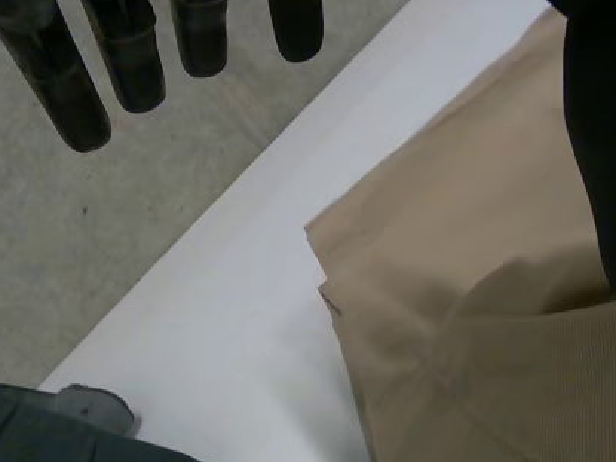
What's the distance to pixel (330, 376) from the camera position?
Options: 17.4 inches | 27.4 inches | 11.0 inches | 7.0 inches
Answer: 11.0 inches
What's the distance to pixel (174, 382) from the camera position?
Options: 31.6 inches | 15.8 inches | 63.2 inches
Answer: 15.8 inches
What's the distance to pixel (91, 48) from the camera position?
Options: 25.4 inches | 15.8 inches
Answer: 25.4 inches
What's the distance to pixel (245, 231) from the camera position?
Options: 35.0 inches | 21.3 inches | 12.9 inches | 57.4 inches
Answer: 21.3 inches
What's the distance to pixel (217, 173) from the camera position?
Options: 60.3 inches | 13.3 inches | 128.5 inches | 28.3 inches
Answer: 28.3 inches
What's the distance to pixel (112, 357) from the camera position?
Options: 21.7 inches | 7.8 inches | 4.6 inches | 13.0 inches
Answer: 21.7 inches
